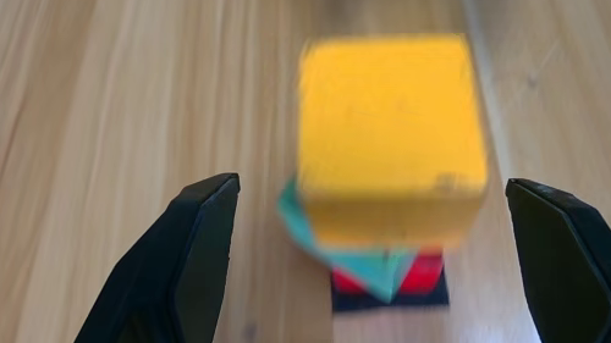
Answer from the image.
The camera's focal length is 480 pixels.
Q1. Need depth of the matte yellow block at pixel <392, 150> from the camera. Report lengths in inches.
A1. Approximately 3.8 inches.

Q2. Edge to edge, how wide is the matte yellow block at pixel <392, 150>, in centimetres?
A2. Around 3.7 centimetres, I'd say.

